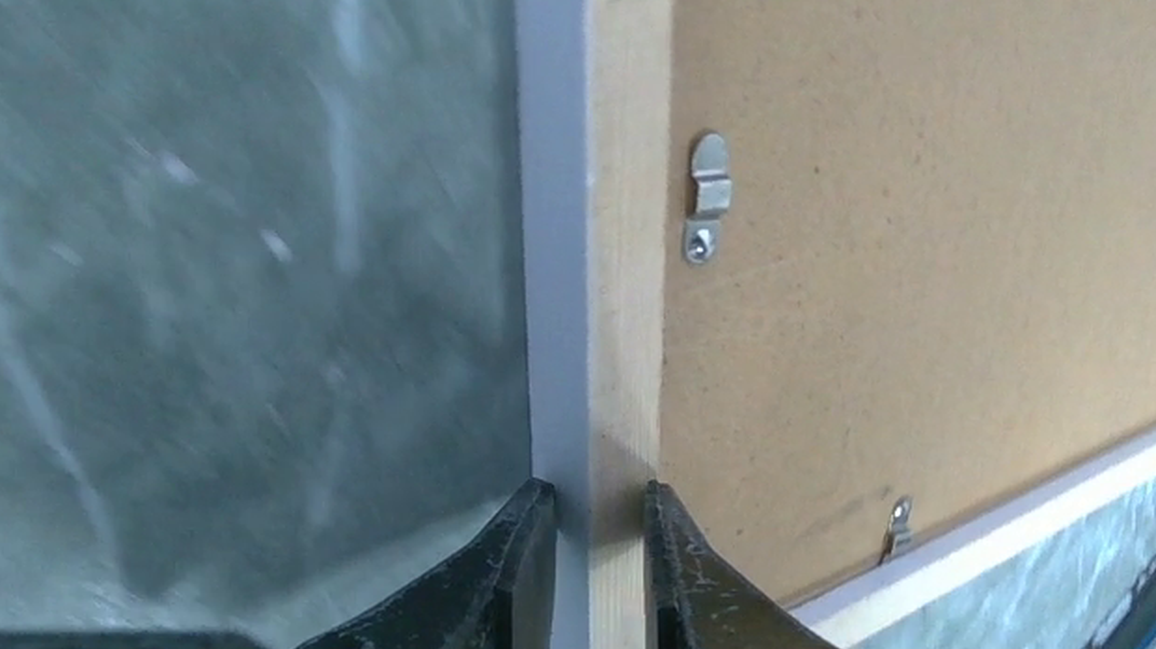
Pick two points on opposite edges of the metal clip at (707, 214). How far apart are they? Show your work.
True span ≈ 2.3 cm
Edges: (703, 261), (716, 133)
Span in pixels = √((716 - 703)² + (261 - 133)²) = 129 px
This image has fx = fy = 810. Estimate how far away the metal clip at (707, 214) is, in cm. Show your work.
Depth = focal length · true span / span in pixels = 810 · 2.3 / 129 = 14.4 cm
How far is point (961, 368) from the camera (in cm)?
22.1
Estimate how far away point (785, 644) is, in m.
0.078
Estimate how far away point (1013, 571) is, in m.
0.302
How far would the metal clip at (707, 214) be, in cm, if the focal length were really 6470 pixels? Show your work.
Depth = focal length · true span / span in pixels = 6470 · 2.3 / 129 = 115.4 cm
